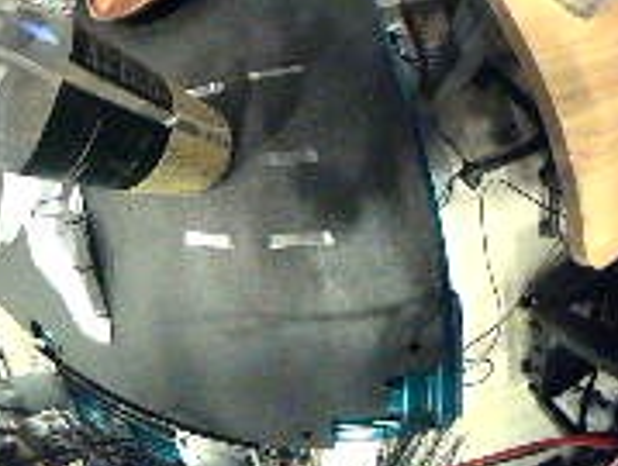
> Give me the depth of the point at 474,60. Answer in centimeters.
40.9 cm
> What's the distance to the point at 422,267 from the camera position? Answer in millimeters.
190 mm
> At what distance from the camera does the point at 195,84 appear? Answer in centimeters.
20.5 cm
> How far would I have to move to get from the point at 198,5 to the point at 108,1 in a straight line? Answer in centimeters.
15.1 cm
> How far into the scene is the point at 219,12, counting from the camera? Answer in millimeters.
191 mm
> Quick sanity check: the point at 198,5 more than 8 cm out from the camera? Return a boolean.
True
